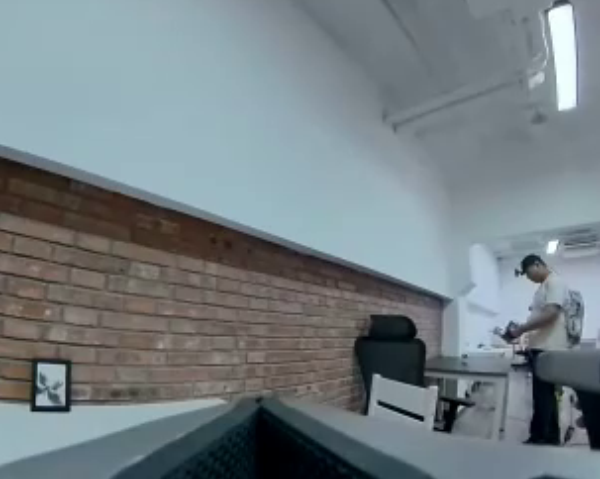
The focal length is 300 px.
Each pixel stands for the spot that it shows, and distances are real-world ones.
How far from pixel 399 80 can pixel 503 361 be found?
281.9 centimetres

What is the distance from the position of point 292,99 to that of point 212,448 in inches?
64.12

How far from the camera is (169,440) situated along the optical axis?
0.07 metres

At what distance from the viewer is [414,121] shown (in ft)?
8.22

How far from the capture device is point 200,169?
3.265ft

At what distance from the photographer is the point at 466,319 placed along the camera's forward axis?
3430 mm

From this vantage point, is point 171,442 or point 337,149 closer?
point 171,442

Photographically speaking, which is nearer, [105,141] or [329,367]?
[105,141]

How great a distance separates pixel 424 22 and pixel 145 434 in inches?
112.18

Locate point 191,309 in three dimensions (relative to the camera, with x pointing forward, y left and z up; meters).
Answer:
(1.028, 0.396, -0.261)

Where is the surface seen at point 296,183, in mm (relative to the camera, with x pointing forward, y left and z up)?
(1392, 16, 265)

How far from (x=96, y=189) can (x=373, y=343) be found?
1.72 meters

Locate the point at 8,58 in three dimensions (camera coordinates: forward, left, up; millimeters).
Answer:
(520, 786, 525)

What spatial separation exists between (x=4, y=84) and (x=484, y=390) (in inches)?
218.95

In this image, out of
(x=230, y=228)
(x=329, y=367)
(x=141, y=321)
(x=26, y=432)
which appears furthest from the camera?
(x=329, y=367)

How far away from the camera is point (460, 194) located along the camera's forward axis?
3.67 m

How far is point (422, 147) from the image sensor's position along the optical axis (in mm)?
3261

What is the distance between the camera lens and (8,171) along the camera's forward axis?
0.61 meters

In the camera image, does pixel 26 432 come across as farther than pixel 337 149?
No

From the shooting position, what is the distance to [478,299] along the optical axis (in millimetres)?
4704

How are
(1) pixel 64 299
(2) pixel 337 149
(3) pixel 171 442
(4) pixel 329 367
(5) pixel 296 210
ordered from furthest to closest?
(2) pixel 337 149 → (4) pixel 329 367 → (5) pixel 296 210 → (1) pixel 64 299 → (3) pixel 171 442

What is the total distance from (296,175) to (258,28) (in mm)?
840

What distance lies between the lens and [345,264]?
1.70 metres
